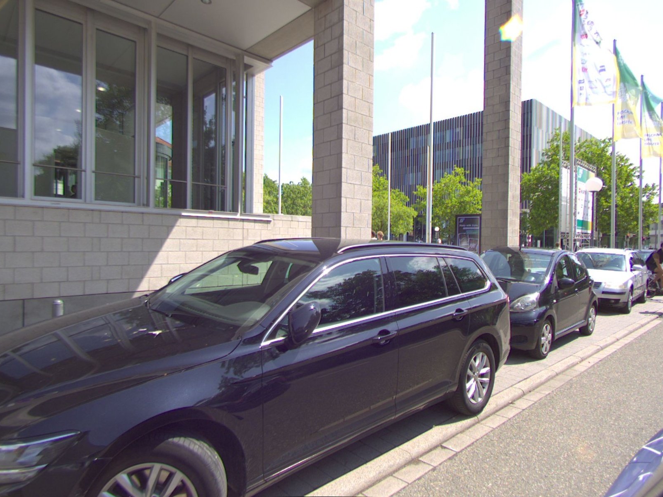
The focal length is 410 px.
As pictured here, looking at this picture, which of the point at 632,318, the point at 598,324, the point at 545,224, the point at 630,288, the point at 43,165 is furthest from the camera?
the point at 545,224

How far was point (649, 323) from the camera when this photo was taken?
861 centimetres

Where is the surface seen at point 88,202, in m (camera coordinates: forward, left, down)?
(6.25, 3.75, -0.68)

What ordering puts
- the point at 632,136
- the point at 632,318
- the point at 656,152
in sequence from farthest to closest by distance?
the point at 656,152 > the point at 632,136 > the point at 632,318

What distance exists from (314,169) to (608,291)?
24.8ft

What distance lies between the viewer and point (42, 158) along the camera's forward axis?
6.46 meters

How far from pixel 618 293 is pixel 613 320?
115 centimetres

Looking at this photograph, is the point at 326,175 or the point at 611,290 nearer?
the point at 326,175

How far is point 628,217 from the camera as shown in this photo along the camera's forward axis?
116ft

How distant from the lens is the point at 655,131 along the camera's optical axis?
20.6 m

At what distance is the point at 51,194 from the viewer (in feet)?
21.1

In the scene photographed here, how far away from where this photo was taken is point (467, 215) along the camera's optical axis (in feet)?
53.1

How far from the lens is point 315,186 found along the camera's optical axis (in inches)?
241

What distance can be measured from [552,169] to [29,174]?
41676 millimetres

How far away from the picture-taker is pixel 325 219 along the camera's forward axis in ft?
19.5

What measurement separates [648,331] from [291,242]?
780cm

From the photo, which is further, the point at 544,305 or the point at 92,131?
the point at 92,131

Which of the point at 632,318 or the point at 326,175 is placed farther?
the point at 632,318

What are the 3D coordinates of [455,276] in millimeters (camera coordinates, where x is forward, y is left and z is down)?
(3683, -1100, 241)

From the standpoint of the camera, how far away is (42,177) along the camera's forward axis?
645 centimetres

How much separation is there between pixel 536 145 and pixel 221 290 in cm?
8533

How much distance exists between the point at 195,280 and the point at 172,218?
12.3 feet

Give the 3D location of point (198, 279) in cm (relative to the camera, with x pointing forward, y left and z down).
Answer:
(341, 111, 25)
